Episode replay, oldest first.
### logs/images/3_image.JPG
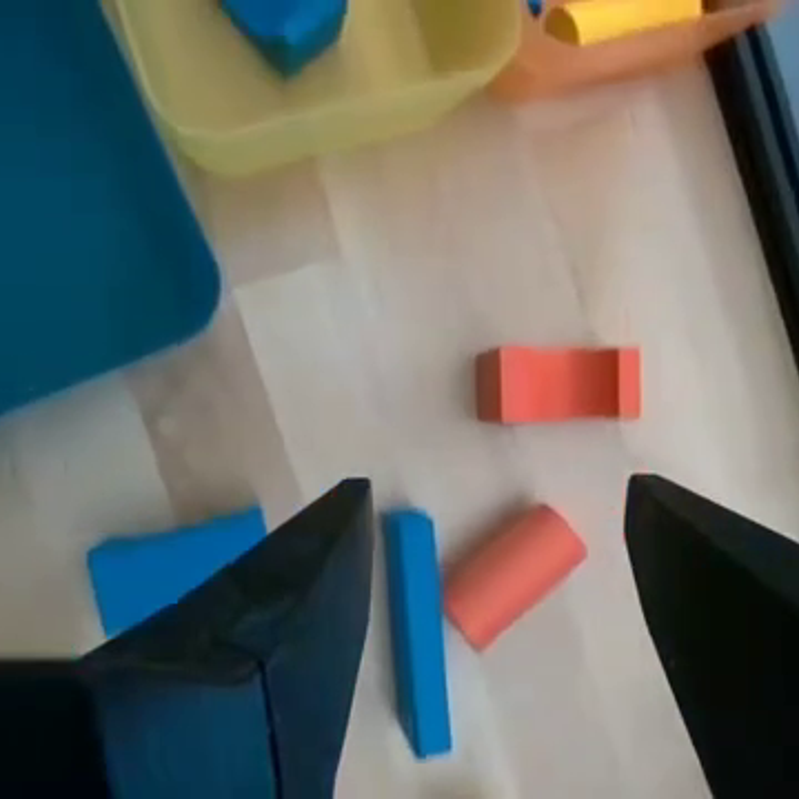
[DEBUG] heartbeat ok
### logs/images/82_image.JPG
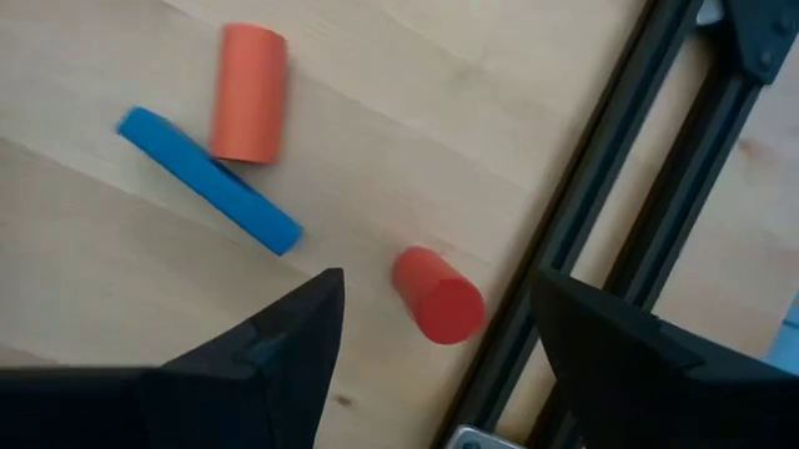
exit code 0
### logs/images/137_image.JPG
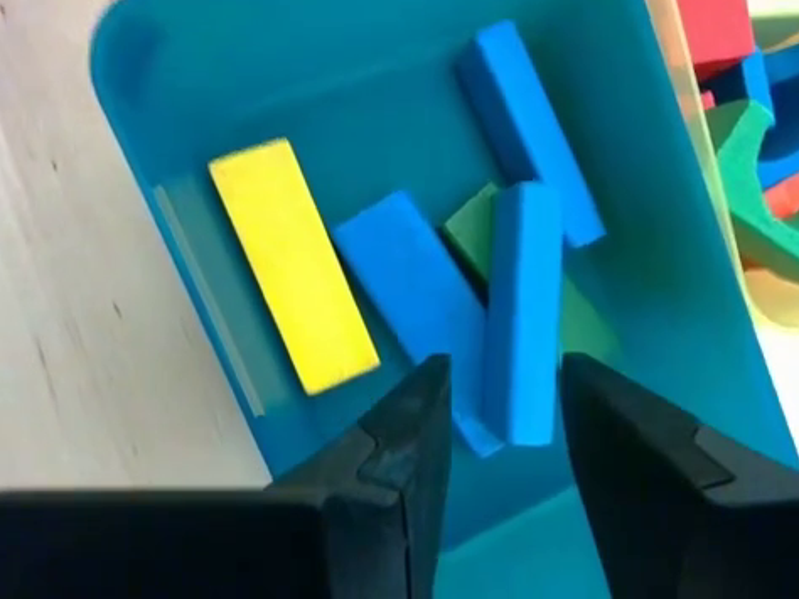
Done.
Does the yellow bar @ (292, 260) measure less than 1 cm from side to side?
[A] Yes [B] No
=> [B]
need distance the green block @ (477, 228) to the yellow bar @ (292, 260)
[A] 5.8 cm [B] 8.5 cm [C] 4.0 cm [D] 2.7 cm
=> [A]
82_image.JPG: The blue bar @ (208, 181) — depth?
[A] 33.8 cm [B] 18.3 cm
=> [B]
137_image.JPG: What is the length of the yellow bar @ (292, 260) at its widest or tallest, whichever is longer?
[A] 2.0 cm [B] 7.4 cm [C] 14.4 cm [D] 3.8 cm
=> [B]
